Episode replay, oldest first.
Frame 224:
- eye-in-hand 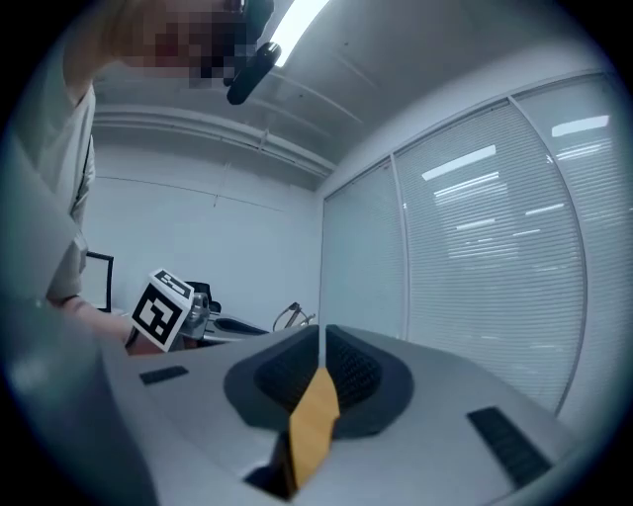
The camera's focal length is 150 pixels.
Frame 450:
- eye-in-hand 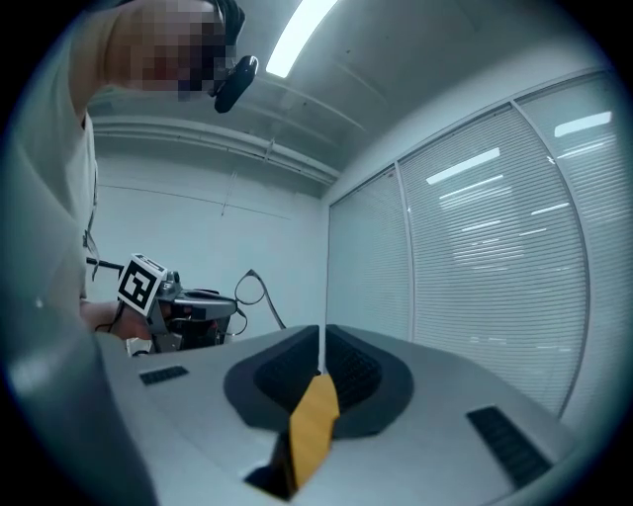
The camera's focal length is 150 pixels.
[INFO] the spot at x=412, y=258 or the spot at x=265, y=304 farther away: the spot at x=265, y=304
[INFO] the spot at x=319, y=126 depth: 193 cm
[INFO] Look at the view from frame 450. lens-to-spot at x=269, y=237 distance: 184 cm
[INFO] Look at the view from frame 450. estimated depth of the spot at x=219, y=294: 145 cm
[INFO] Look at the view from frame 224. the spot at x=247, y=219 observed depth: 171 cm
